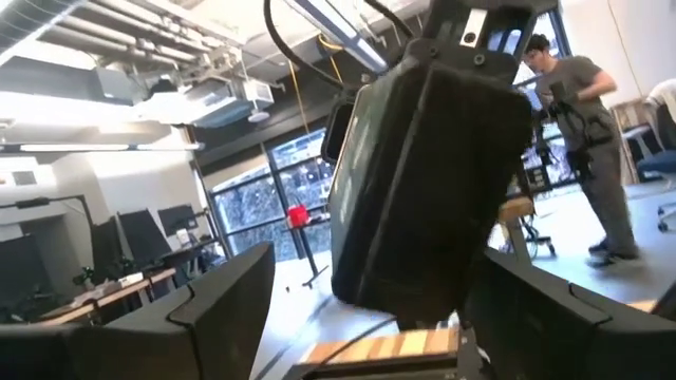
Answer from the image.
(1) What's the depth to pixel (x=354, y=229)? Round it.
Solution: about 7 cm
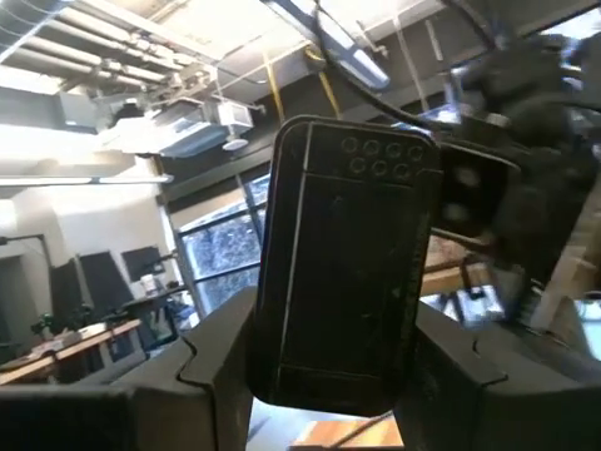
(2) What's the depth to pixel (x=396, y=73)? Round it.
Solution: about 440 cm
